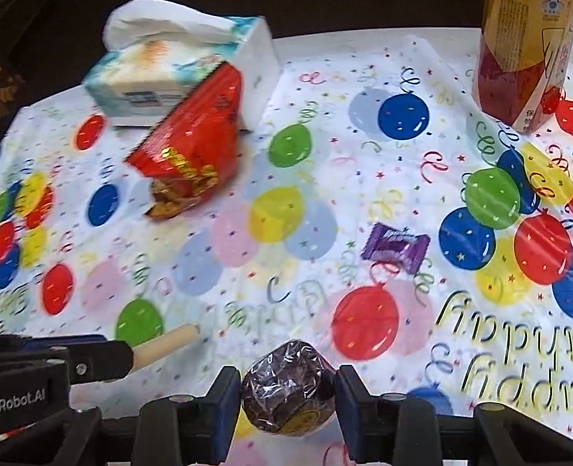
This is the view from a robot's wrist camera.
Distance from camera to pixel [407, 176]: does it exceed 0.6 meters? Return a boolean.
False
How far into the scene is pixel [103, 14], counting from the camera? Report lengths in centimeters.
211.1 centimeters
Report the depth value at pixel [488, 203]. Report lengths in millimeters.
299 millimeters
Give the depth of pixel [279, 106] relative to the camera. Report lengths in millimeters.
390 millimeters
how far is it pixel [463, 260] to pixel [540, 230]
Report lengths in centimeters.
6.3 centimeters
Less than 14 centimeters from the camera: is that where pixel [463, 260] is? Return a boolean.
False
